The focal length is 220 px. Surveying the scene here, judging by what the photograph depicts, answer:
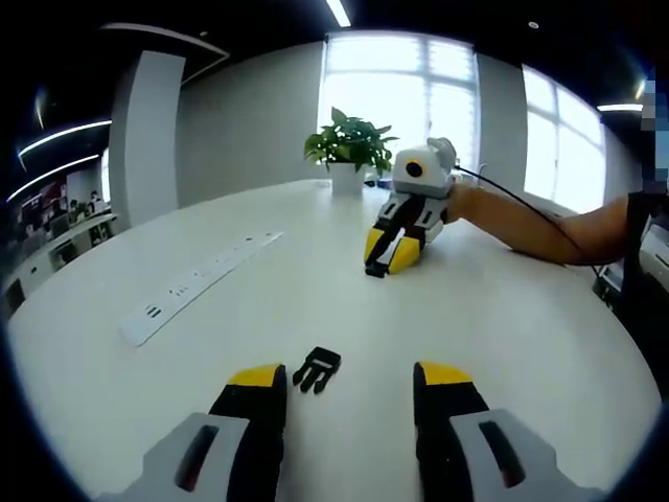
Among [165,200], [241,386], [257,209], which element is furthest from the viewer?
[165,200]

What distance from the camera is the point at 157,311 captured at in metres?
0.158

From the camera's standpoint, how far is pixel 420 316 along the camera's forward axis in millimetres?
181

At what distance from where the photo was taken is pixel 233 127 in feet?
6.653

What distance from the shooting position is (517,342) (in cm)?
14.0

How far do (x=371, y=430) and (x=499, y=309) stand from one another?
0.584ft

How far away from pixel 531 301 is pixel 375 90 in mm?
2460

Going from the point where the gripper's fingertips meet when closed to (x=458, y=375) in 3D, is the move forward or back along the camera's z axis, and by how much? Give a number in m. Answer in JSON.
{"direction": "back", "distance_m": 0.039}

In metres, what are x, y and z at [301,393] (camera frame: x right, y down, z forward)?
(-0.025, 0.076, 0.111)

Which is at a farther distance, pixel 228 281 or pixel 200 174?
pixel 200 174

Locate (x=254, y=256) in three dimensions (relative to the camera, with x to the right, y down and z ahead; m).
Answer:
(-0.122, -0.009, 0.282)

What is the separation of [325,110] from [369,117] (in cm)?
48.9

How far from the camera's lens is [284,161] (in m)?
2.167

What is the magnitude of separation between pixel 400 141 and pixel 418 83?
0.746 m

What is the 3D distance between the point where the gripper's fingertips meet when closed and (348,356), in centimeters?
2.2

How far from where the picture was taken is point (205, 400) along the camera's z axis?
94 mm

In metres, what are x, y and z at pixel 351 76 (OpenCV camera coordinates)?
(0.076, -2.021, 1.769)

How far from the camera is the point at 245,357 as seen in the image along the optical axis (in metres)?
0.132

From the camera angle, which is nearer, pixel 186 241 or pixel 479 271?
pixel 479 271

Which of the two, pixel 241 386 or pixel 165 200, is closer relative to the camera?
pixel 241 386

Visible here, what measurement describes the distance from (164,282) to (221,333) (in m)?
0.139

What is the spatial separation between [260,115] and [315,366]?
2690 millimetres

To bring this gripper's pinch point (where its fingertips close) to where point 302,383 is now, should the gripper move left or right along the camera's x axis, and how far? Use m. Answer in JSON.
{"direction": "left", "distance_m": 0.022}

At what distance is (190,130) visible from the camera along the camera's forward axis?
205.9 centimetres

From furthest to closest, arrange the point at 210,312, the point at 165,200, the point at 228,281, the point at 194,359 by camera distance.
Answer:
the point at 165,200 > the point at 228,281 > the point at 210,312 > the point at 194,359

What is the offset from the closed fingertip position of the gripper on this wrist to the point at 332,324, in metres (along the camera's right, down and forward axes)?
(-0.007, -0.002, 0.046)

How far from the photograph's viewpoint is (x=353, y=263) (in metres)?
0.275
